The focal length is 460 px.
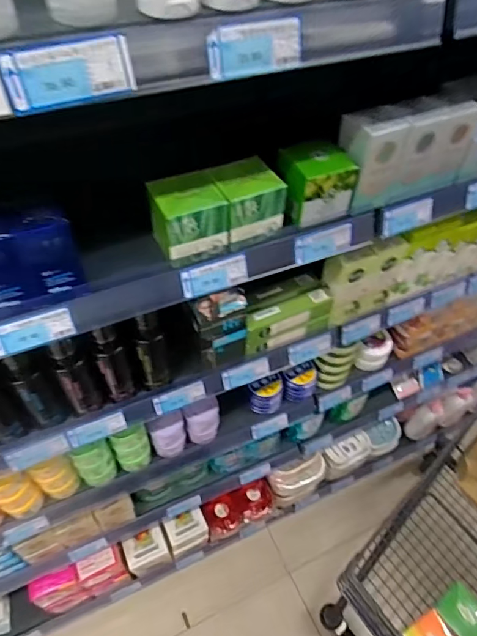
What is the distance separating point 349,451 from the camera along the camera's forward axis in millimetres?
1416

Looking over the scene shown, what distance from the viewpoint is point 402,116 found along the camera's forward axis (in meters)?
0.55

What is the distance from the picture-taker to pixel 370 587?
3.454 feet

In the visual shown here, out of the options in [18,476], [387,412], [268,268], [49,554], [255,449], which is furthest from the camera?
[387,412]

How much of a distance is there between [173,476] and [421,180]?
0.84 meters

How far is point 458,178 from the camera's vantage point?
2.146 ft

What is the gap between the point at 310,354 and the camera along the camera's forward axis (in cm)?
82.0

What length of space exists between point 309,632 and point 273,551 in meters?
0.25

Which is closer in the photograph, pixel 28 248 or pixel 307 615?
pixel 28 248

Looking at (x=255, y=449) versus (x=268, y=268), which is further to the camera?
(x=255, y=449)

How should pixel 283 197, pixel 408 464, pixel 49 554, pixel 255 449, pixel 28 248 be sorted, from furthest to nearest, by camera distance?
1. pixel 408 464
2. pixel 255 449
3. pixel 49 554
4. pixel 283 197
5. pixel 28 248

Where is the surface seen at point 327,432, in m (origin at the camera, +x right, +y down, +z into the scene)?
(0.245, 0.314, 1.273)

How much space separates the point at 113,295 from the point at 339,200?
0.983ft

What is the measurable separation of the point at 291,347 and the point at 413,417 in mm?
896

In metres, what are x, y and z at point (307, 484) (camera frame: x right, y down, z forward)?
(0.209, 0.501, 1.390)

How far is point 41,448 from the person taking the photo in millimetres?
689

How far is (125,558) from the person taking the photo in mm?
1198

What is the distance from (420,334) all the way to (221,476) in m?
0.60

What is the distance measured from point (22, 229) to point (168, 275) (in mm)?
166

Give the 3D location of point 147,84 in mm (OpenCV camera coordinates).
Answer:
(-70, -180, 356)

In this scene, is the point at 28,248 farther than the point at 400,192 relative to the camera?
No

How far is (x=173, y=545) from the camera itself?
1234 mm

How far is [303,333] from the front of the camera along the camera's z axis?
0.78 meters
